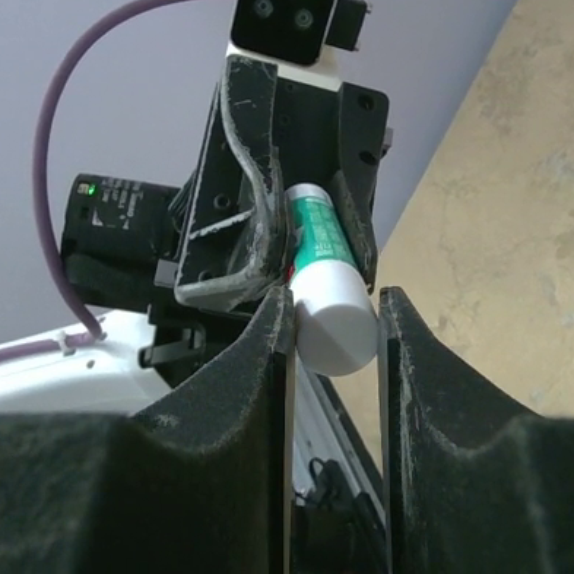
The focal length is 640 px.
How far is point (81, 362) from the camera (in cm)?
37.4
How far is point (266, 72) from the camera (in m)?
0.25
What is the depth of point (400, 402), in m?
0.11
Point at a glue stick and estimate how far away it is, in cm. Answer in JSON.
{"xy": [336, 322], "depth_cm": 13.9}
